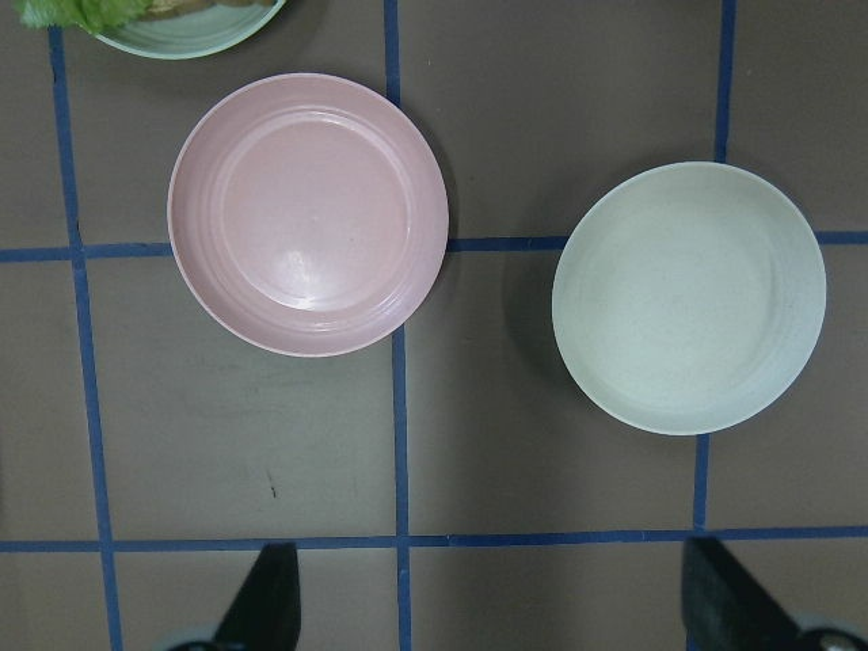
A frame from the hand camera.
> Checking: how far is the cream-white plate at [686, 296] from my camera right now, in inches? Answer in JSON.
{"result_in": 18.9}
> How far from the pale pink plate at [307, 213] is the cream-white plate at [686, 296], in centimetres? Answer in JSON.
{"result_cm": 29.5}
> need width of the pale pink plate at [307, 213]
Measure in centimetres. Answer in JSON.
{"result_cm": 20.3}
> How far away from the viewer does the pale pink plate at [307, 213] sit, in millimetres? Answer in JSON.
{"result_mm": 472}
